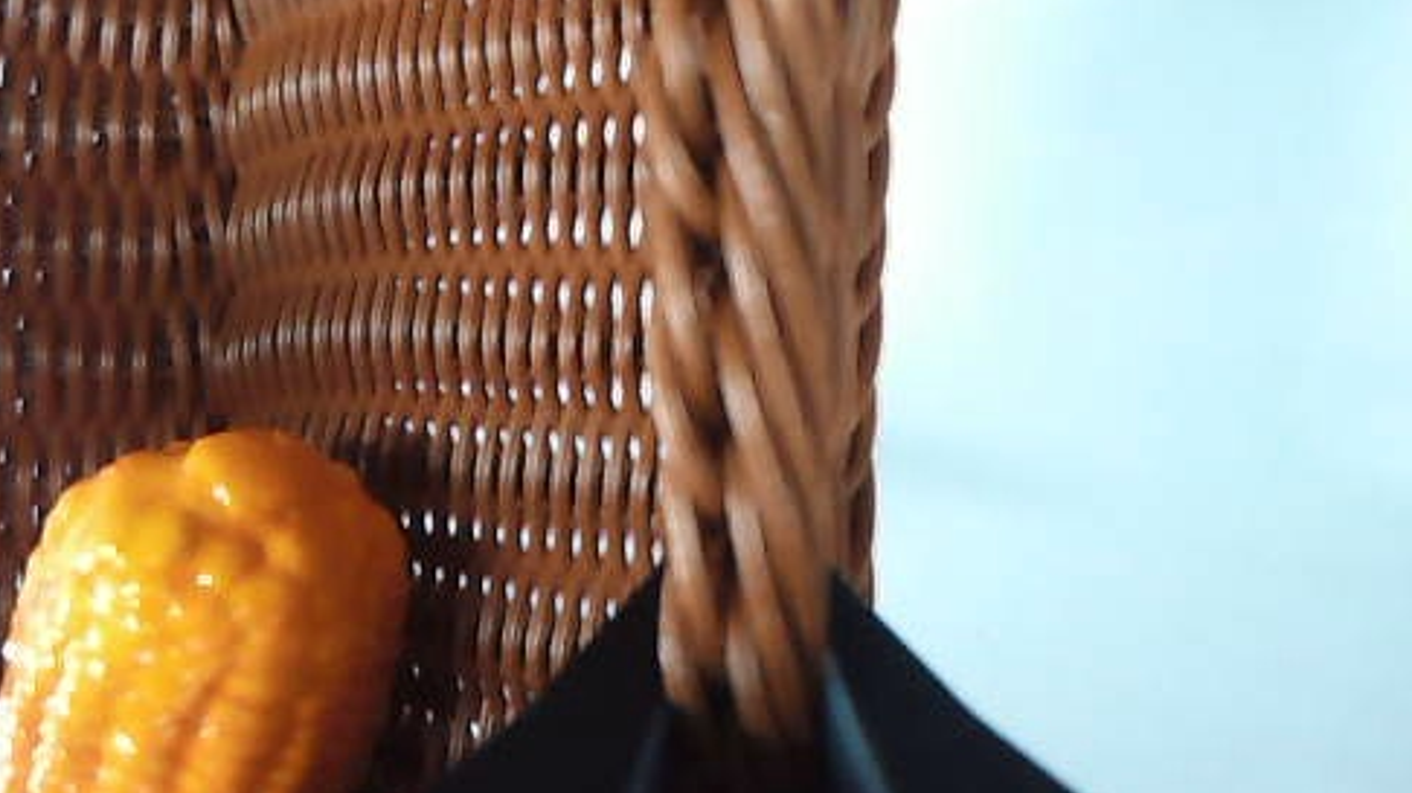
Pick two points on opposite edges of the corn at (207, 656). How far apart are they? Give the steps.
Actual size ≈ 5.1 cm
Edge pixels: (11, 632), (394, 680)
Apparent size = √((394 − 11)² + (680 − 632)²) = 386 px
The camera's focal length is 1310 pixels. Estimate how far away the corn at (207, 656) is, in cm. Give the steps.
Distance = focal length × actual size ÷ apparent size = 1310 × 5.1 ÷ 386 = 17.3 cm
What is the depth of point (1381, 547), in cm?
30.8
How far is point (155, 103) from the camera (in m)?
0.241
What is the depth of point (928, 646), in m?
0.357
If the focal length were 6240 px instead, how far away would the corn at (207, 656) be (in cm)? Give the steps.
Distance = focal length × actual size ÷ apparent size = 6240 × 5.1 ÷ 386 = 82.4 cm
